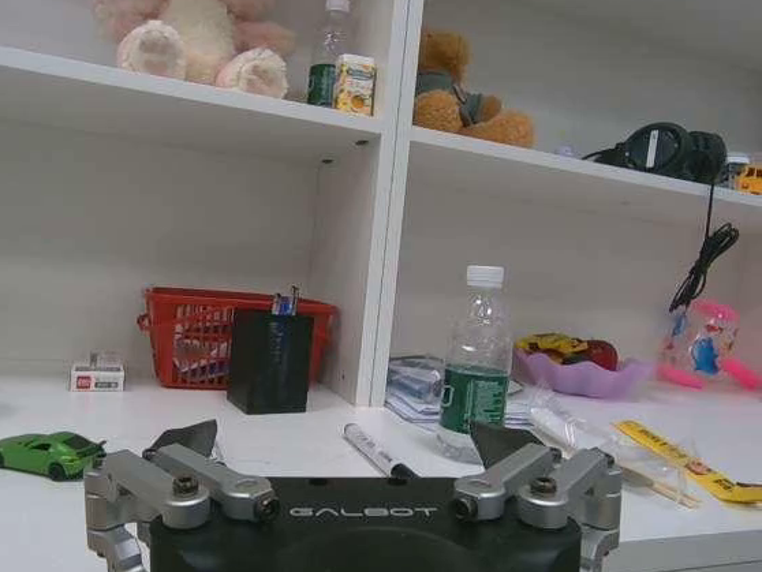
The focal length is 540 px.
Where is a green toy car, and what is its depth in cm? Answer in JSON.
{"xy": [59, 455], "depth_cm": 36.4}
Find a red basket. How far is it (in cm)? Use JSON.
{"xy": [186, 321], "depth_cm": 63.8}
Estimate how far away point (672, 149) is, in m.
0.808
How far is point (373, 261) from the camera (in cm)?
64.2
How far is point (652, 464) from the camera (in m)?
0.453
